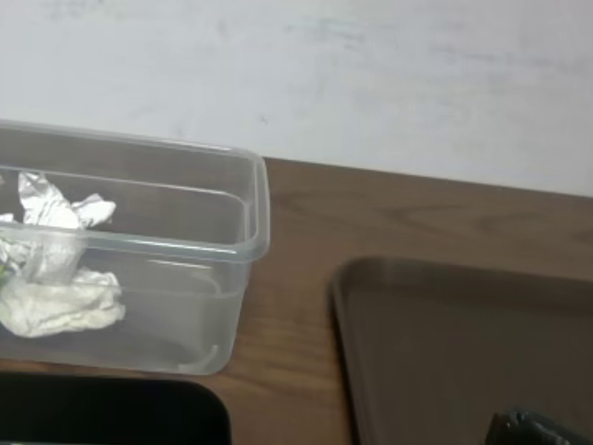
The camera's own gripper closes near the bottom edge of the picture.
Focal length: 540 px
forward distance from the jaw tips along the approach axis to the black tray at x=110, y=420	0.13 m
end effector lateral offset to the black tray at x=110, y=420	left 0.06 m
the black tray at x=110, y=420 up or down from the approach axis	down
